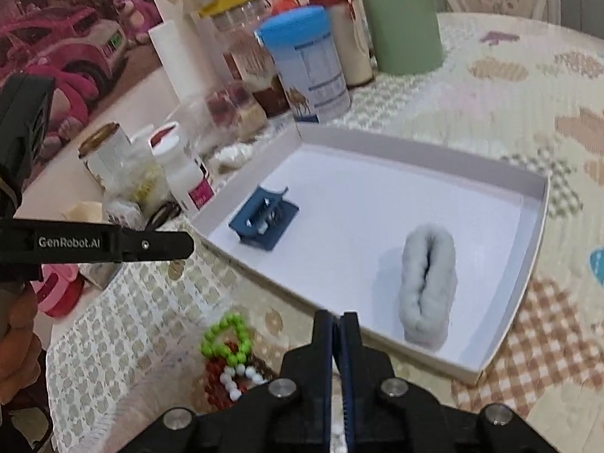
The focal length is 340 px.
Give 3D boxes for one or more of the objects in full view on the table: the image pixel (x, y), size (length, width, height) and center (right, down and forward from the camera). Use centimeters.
1. green bead bracelet: [210, 348], [5.7, 4.7, 2.0], [-7.1, 10.2, 28.1] cm

